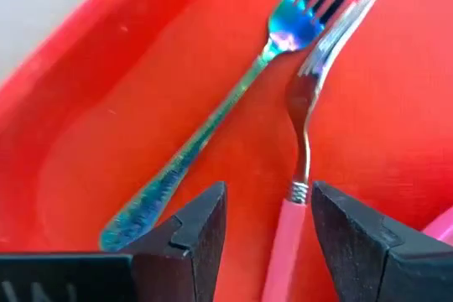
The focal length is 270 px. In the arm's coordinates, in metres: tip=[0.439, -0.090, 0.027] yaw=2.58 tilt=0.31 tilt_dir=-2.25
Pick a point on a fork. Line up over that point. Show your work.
Fork: at (185, 169)
Spot straight below the gripper: (269, 187)
Gap right in the image ≈ -0.039 m
Gap up in the image ≈ 0.010 m
Image right, in the arm's axes = (cos(yaw), sin(yaw)) = (cos(2.58), sin(2.58)) = (-0.846, 0.533)
Image up, in the arm's axes = (-sin(yaw), cos(yaw)) = (-0.533, -0.846)
Move = gap right * image right + gap up * image up = -0.039 * (-0.846, 0.533) + 0.010 * (-0.533, -0.846) = (0.028, -0.029) m
Target = tip + move = (0.439, -0.090) + (0.028, -0.029) = (0.467, -0.119) m
Distance to move = sqrt(0.028^2 + (-0.029)^2) = 0.040 m
Lined up before the move (within 0.02 m)? 0.040 >= 0.02, so no
